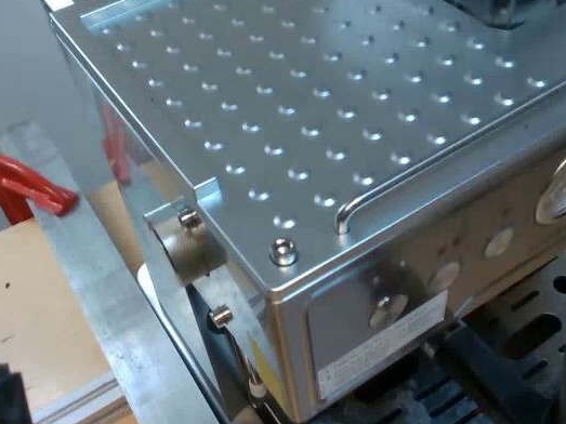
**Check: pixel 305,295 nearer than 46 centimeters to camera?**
yes

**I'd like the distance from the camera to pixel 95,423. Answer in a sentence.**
I'd estimate 53.5 centimeters.

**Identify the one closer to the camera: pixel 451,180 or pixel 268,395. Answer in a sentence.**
That's pixel 451,180.

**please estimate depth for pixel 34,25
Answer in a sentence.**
I'd estimate 75.8 centimeters.

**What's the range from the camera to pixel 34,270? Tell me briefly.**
Roughly 66.1 centimeters.

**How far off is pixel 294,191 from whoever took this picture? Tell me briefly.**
Estimated at 25.0 centimeters.

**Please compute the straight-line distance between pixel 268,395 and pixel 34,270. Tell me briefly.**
Approximately 30.9 centimeters.

